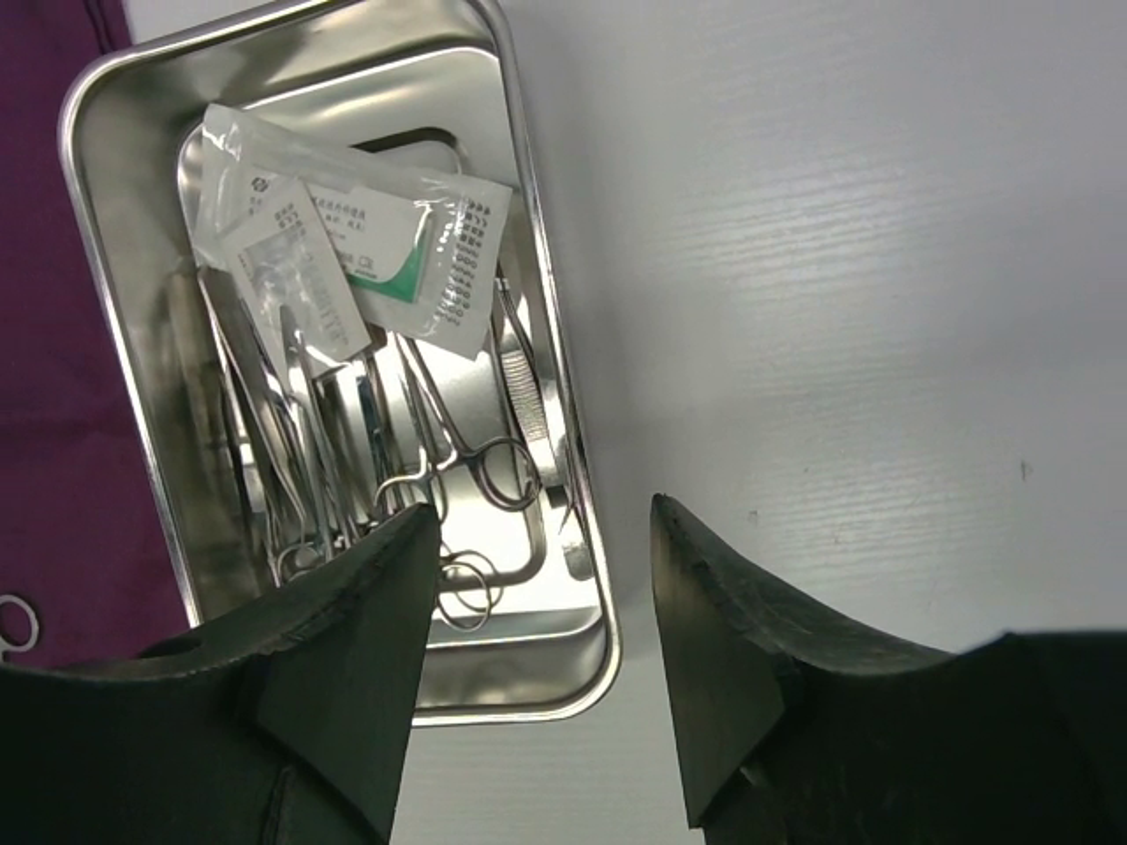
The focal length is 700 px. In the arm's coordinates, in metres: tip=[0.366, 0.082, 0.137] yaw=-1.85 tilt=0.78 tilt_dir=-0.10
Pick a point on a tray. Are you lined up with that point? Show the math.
Tray: pixel (106, 264)
Spot straight below the gripper: (591, 464)
Gap right in the image ~ -0.166 m
Gap up in the image ~ 0.068 m
Image right, in the arm's axes = (cos(yaw), sin(yaw)) = (cos(-1.85), sin(-1.85)) = (-0.276, -0.961)
Image up, in the arm's axes = (-sin(yaw), cos(yaw)) = (0.961, -0.276)
Move = gap right * image right + gap up * image up = -0.166 * (-0.276, -0.961) + 0.068 * (0.961, -0.276) = (0.111, 0.141) m
Goal = tip + move = (0.366, 0.082) + (0.111, 0.141) = (0.477, 0.223) m
Distance to move = sqrt(0.111**2 + 0.141**2) = 0.179 m
Lined up (within 0.02 m)? 0.179 >= 0.02, so no
